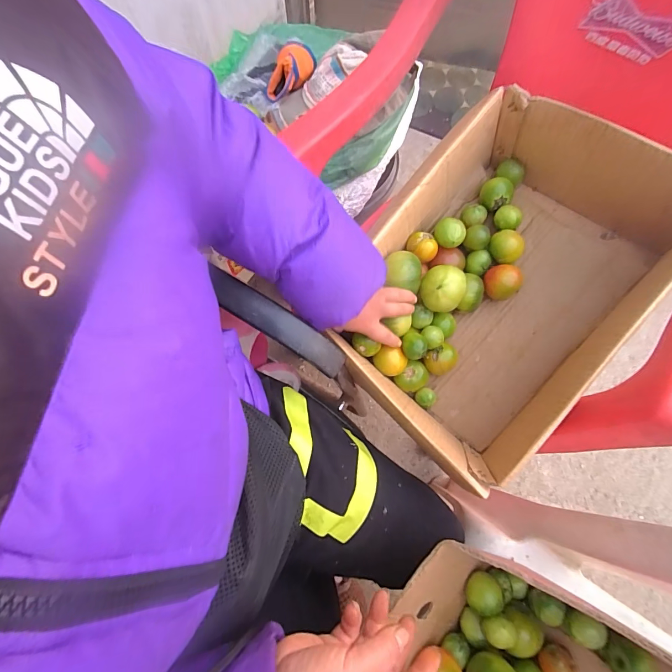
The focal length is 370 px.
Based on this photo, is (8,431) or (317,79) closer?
(8,431)

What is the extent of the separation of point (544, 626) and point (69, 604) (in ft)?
1.733

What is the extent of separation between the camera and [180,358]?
172mm

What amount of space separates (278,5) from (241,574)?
55.90 inches

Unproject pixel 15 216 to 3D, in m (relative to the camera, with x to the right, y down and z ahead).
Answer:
(-0.106, -0.039, 0.121)

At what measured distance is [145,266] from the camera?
0.169 m

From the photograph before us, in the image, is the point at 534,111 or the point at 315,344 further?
the point at 534,111

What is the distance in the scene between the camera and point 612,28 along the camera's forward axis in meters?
0.460

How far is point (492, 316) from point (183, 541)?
0.509 meters

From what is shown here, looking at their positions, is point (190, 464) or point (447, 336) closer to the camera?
point (190, 464)

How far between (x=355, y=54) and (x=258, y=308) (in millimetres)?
477

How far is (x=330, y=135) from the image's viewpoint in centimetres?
46.9

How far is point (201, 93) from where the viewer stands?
0.292 meters

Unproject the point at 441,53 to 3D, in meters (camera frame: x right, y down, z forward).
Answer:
(0.398, -1.060, 1.373)

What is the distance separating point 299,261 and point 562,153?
0.413 metres

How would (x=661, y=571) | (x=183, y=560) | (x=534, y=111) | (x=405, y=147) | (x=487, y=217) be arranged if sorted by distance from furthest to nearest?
(x=405, y=147) > (x=487, y=217) > (x=534, y=111) > (x=661, y=571) > (x=183, y=560)

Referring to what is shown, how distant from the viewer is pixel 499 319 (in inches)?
21.88

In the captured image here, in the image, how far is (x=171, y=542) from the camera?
0.170 meters

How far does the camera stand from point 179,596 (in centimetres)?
17.7

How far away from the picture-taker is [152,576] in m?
0.161

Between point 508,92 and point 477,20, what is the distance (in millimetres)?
1059

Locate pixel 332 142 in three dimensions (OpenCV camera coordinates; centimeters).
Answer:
(-0.5, -25.1, 47.4)

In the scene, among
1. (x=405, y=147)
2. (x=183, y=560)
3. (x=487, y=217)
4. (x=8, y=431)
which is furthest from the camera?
(x=405, y=147)
